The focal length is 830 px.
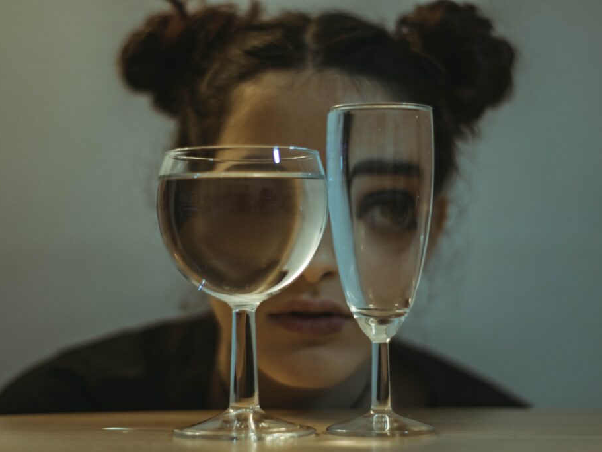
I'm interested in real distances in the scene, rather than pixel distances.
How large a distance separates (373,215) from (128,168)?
0.57m

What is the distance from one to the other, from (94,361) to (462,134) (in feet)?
1.89

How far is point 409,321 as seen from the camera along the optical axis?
1.11m

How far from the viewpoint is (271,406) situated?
3.64 ft

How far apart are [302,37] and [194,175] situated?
54 cm

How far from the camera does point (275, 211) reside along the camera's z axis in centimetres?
60

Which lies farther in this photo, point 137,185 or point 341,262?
point 137,185

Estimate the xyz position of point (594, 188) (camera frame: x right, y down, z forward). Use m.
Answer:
(0.40, -0.05, 1.13)

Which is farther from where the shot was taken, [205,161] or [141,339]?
[141,339]

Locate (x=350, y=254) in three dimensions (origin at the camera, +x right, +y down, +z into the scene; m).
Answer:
(0.04, 0.02, 0.62)

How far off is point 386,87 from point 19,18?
1.61ft

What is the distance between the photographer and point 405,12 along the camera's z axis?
43.5 inches

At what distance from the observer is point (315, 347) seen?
3.57 feet

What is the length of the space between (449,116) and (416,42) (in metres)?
0.11

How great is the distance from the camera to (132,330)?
1.10 metres

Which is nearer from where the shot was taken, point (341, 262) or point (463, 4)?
point (341, 262)

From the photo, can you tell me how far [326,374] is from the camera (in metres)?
1.10

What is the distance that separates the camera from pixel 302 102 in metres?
1.06

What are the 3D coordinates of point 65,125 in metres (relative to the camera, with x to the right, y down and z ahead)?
(-0.31, -0.13, 1.09)

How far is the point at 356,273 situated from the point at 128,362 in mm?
585

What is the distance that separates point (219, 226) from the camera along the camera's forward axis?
0.59 meters
